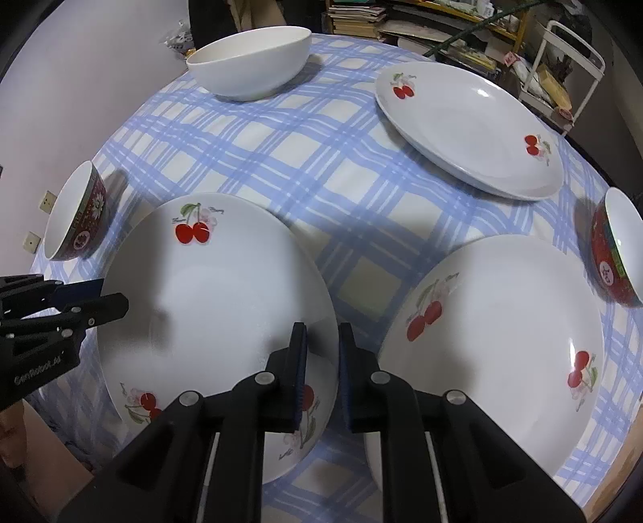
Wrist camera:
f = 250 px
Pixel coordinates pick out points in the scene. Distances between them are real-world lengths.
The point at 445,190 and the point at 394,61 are 8.0 inches apart.
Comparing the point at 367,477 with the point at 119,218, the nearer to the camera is the point at 367,477.
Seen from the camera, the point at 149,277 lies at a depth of 6.0 inches.
